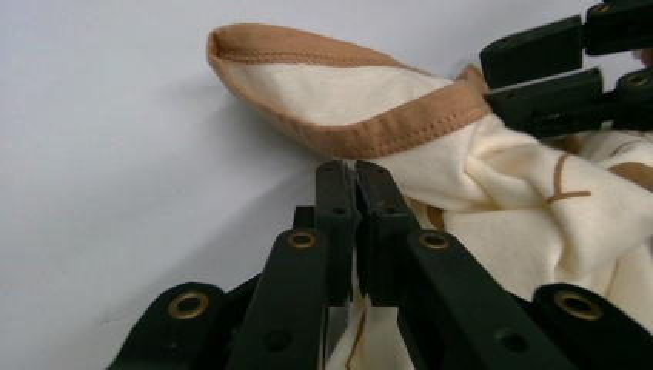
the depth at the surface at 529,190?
about 0.091 metres
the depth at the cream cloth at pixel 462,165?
about 0.101 metres
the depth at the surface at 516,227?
about 0.077 metres
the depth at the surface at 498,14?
about 0.224 metres
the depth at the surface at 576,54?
about 0.148 metres
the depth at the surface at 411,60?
about 0.176 metres
